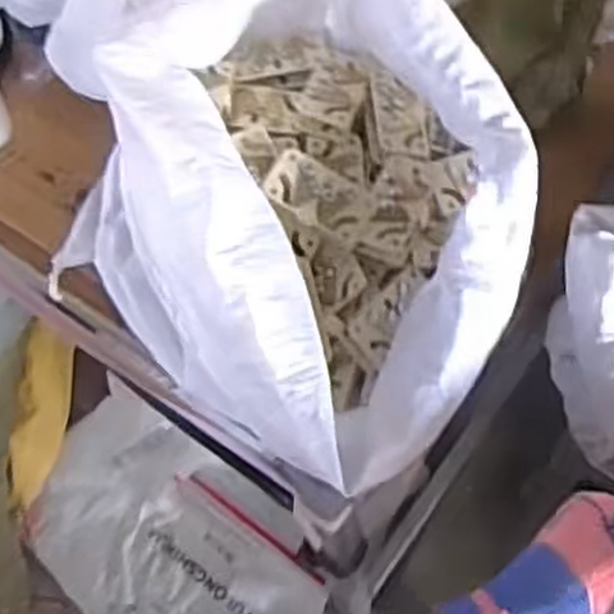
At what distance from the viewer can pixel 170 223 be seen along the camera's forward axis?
54.9cm

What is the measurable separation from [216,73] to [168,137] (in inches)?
7.14

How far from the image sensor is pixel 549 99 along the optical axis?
2.476 feet

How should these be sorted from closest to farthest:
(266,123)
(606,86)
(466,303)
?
(466,303)
(266,123)
(606,86)

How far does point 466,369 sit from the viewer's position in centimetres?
54.8

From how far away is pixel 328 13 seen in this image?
0.670 metres

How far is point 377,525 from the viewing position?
56.88 inches

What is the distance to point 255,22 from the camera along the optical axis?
0.693 m

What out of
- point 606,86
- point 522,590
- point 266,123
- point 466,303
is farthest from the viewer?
point 606,86

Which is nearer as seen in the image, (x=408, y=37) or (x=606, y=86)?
(x=408, y=37)

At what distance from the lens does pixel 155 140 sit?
1.721ft

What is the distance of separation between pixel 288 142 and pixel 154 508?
100.8 cm

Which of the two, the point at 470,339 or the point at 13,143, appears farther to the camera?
the point at 13,143

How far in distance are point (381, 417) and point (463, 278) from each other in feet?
0.329

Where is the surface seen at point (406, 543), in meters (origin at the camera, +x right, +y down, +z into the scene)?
(0.155, 0.364, 1.410)

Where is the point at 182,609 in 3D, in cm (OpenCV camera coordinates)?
(-19.8, 48.4, 149.9)

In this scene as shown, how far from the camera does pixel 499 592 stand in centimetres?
43.4

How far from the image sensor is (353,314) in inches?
25.34

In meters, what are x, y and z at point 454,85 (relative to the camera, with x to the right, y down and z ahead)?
(0.097, -0.146, 0.573)

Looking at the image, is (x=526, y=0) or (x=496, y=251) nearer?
(x=496, y=251)

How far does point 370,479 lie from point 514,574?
103 millimetres

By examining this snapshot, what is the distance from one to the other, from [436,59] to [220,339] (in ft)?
0.755

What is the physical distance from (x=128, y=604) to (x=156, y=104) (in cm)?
117.5
